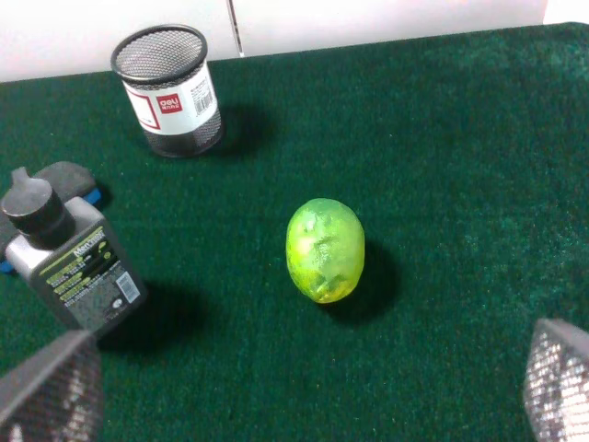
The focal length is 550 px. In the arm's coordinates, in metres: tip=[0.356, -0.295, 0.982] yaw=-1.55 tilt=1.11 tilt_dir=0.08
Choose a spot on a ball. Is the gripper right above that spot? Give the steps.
Ball: at (325, 250)
Where the gripper would land: below the picture
Error right in the picture ≈ -0.005 m
Error up in the picture ≈ 0.189 m
Picture right, in the arm's axes = (cos(yaw), sin(yaw)) = (cos(-1.55), sin(-1.55)) = (0.021, -1.000)
Picture up, in the arm's axes = (-sin(yaw), cos(yaw)) = (1.000, 0.021)
Move = error right × picture right + error up × picture up = -0.005 × (0.021, -1.000) + 0.189 × (1.000, 0.021) = (0.189, 0.009) m
Goal = tip + move = (0.356, -0.295) + (0.189, 0.009) = (0.545, -0.286) m
Distance to move = √(0.189² + 0.009²) = 0.189 m
Lined up (within 0.02 m)? 0.189 ≥ 0.02, so no
